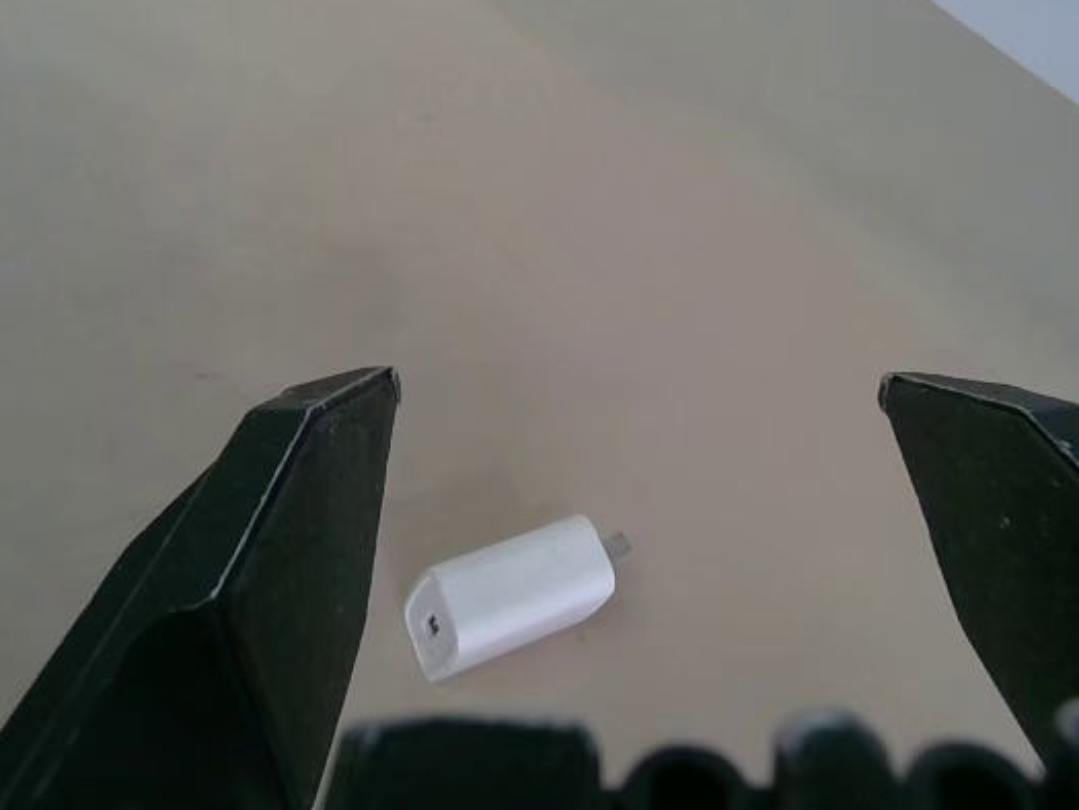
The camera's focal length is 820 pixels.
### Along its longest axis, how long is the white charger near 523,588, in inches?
2.7

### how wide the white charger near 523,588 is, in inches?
1.1

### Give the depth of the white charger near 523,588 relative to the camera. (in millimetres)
206

